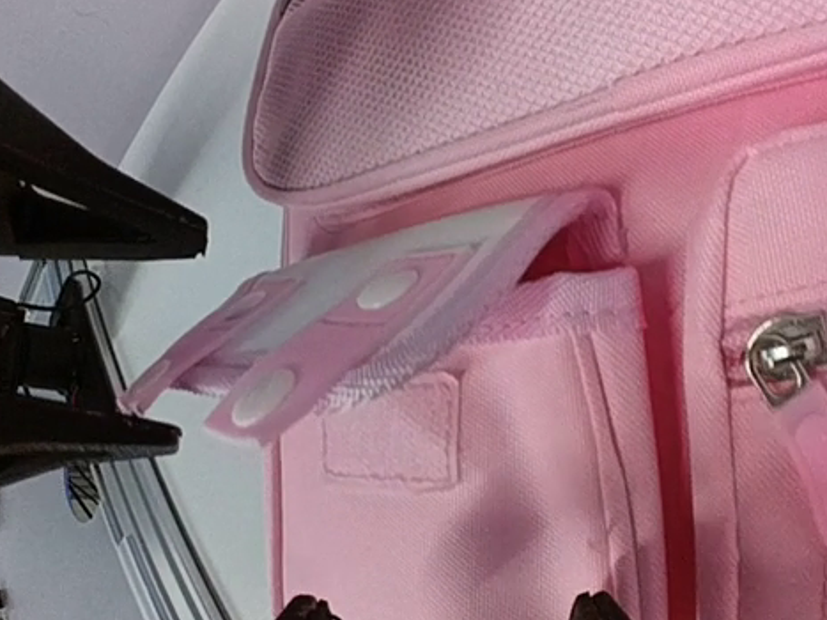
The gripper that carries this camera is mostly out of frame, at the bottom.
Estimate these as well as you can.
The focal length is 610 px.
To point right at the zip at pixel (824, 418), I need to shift 51mm to the right and 40mm up.
